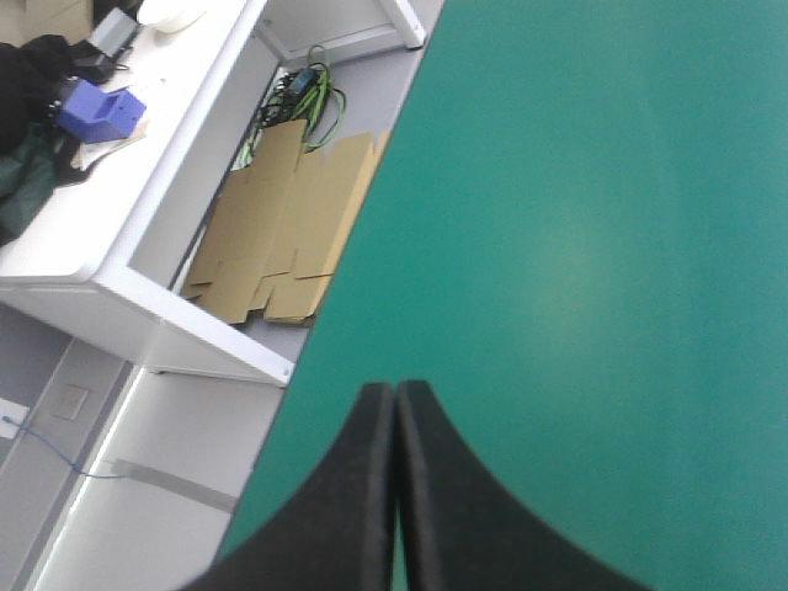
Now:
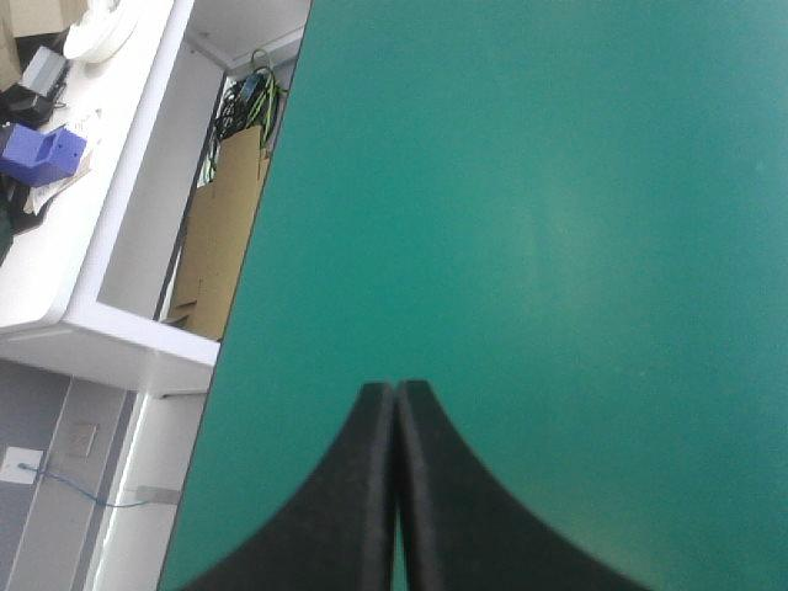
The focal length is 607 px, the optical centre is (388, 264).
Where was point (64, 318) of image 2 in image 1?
[94, 277]
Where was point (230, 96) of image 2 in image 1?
[280, 86]
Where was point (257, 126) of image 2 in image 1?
[303, 119]
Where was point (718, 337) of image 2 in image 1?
out of view
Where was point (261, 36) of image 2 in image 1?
[322, 32]
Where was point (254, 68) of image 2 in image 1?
[309, 62]
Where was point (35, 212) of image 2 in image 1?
[82, 168]
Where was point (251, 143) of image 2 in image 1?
[293, 135]
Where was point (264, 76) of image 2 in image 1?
[318, 72]
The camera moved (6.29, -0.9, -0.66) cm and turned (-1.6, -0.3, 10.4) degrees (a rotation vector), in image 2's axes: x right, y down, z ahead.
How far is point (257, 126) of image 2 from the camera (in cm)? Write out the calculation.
Same point in image 1: (303, 119)
Lens distortion: small
Without the rotation = (303, 119) rotated by (1.6, 0.3, -10.4) degrees = (279, 119)
Shift in x = 279 − 257 = 22 px
Pixels from centre = 279 − 388 = -109 px
Depth = (focal length × move right − pixels from centre × move ahead) / shift = (607 × 6.29 − (-109) × (-0.66)) / 22 = (3818.03 − 71.94) / 22 = 3746.09 / 22 = 170.3 cm
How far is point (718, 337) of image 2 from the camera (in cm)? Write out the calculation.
Same point in image 1: out of view, so can't triangulate
Estimated depth ≈ 17.9 cm
